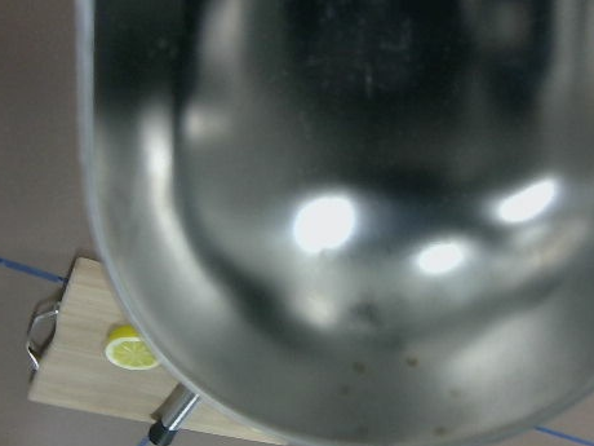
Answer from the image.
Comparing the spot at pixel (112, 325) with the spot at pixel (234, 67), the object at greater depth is the spot at pixel (112, 325).
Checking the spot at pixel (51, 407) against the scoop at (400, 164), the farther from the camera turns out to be the spot at pixel (51, 407).
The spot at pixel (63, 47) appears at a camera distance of 434 millimetres.
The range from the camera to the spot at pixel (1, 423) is 771 millimetres.
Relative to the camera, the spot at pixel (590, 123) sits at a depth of 116 millimetres.
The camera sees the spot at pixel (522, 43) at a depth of 114 millimetres.
